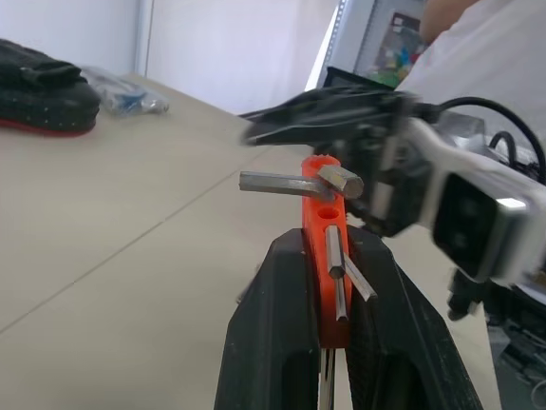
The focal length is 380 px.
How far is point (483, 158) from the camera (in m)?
0.170
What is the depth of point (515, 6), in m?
0.533
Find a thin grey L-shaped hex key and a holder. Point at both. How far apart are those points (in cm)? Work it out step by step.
Thin grey L-shaped hex key: at (276, 181), depth ≈ 9.2 cm
Holder: at (323, 244), depth ≈ 7.8 cm
Offset in the image plane ≈ 1.7 cm
Depth offset = 9.2 − 7.8 = 1.4 cm
Straight-line distance = √(offset in the image plane² + depth offset²) = √(1.7² + 1.4²) = 2.2 cm
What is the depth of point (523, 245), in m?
0.151
